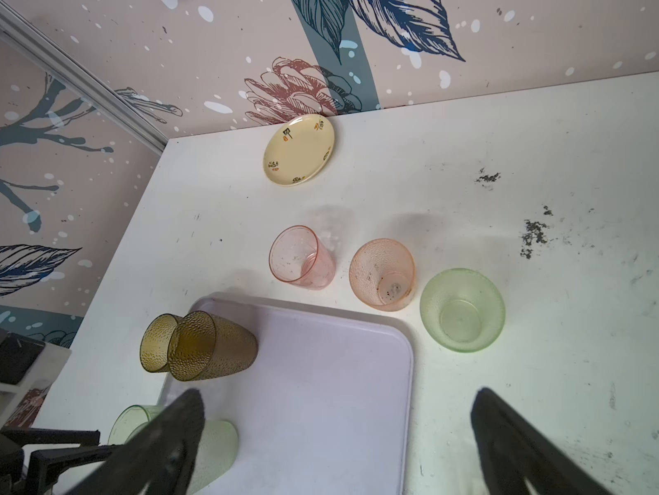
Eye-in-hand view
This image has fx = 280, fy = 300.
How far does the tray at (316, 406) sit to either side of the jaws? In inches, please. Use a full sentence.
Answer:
The left-right offset of the tray at (316, 406) with respect to the end effector is 1.1 inches to the left.
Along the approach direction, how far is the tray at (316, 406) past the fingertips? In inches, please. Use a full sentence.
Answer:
Depth-wise, along the approach, the tray at (316, 406) lies in front of the fingers by 6.6 inches.
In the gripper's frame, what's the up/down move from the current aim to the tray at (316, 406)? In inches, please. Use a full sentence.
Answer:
In tool coordinates, the vertical delta from the gripper's pointing axis to the tray at (316, 406) is 9.4 inches down.
